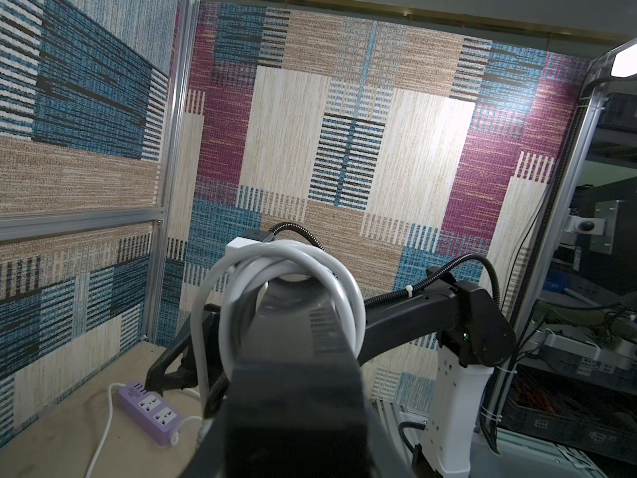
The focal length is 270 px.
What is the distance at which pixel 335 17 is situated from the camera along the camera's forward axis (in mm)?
674

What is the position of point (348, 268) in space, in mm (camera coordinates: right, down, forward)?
(81, 76, 772)

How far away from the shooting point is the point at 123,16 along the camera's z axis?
0.503 meters

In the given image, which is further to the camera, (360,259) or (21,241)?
(360,259)

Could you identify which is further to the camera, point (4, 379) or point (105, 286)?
point (105, 286)

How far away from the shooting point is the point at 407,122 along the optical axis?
713 millimetres

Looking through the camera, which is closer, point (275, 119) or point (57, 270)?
point (57, 270)

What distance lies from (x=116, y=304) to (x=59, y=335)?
0.150 m

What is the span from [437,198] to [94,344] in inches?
37.43

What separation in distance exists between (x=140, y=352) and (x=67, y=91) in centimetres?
62.7

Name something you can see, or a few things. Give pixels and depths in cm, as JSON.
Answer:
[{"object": "lilac power strip", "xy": [151, 409], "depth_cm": 54.2}]

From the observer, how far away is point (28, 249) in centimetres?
43.1

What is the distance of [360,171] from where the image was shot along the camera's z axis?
0.732 meters

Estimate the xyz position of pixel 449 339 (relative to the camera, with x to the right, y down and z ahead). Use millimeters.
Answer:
(205, 149, 447)

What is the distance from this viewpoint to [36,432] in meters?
0.463

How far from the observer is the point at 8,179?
0.372m

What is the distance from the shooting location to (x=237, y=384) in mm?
68

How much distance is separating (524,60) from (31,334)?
1224 millimetres
